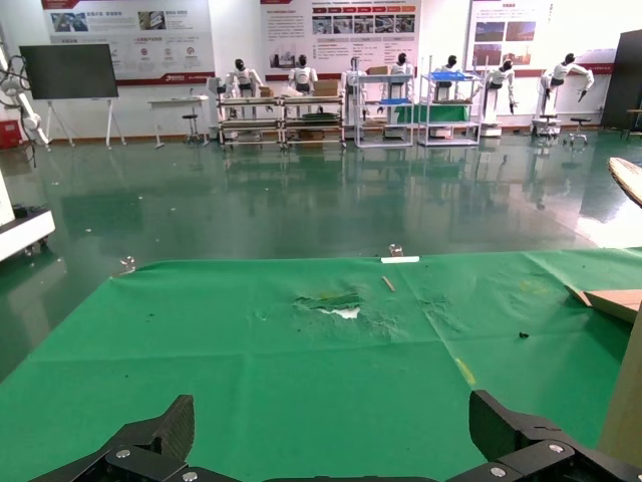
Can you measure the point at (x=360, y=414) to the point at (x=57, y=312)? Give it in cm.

182.1 centimetres.

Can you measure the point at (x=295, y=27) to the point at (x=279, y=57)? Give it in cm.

43.9 centimetres.

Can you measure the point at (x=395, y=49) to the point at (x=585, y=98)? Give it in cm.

282.5 centimetres.

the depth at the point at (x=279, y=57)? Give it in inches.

210.6 inches.

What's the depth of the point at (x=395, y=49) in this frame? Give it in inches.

212.1 inches.

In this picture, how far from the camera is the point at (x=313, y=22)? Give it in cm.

525.6 centimetres.

